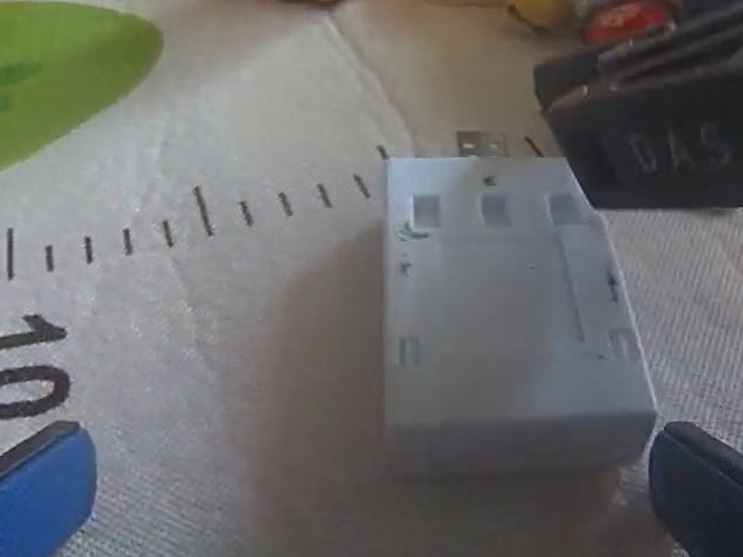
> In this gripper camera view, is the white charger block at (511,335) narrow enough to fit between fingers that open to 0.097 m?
yes
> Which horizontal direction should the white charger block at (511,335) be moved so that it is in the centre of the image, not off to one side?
left
